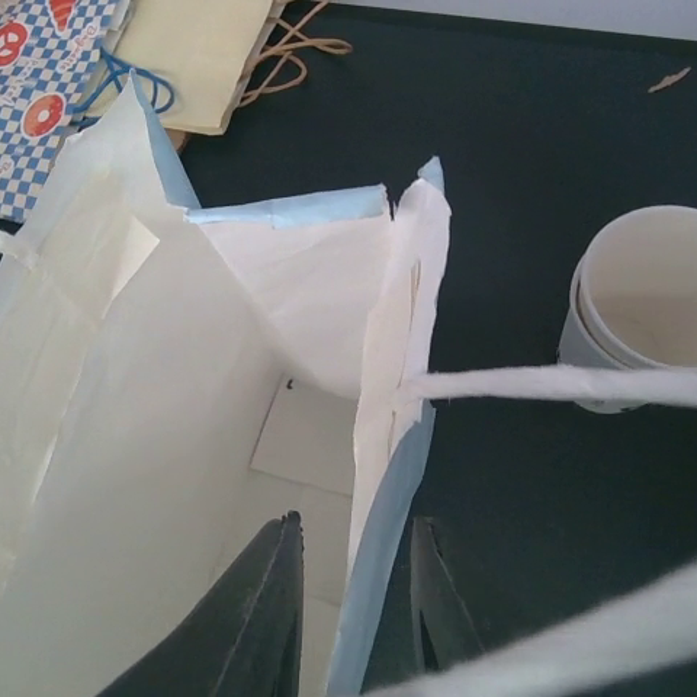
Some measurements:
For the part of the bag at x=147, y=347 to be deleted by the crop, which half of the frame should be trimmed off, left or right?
left
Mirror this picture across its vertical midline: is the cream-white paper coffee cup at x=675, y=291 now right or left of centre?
left
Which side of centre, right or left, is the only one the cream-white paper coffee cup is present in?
right
